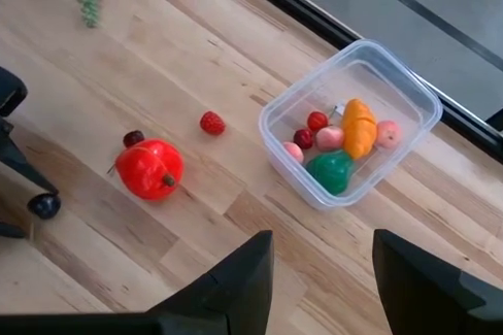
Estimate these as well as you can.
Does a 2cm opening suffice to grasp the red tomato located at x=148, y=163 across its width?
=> no
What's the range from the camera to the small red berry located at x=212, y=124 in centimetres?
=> The small red berry located at x=212, y=124 sits about 37.0cm away.
